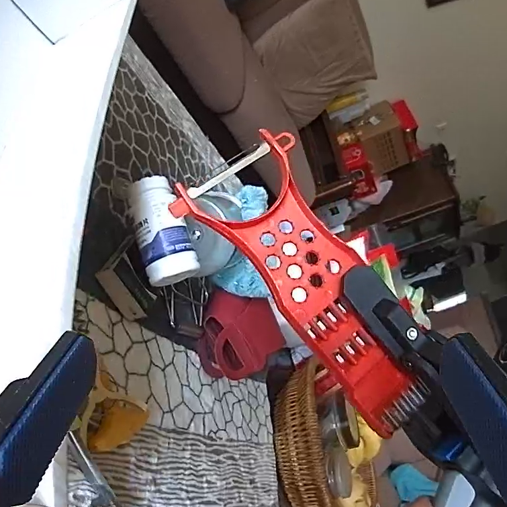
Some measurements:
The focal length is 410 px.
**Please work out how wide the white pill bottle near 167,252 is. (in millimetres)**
Approx. 45 millimetres.

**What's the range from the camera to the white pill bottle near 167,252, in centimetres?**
Approx. 34.5 centimetres.

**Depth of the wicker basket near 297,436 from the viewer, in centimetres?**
Approx. 52.9 centimetres.

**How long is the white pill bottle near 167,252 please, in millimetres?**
Approx. 98 millimetres.

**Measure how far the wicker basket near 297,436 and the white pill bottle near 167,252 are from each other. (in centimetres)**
Approx. 36.1 centimetres.

